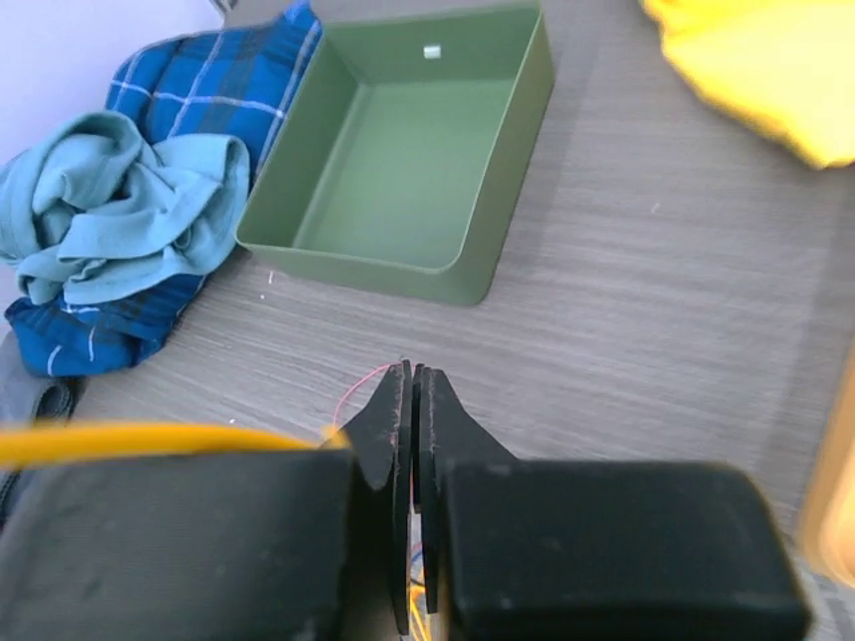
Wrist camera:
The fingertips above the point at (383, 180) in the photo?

no

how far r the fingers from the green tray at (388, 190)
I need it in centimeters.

about 29.2cm

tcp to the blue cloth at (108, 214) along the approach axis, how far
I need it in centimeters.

about 24.6cm

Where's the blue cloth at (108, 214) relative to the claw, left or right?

left

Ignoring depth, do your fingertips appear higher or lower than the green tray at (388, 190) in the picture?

lower

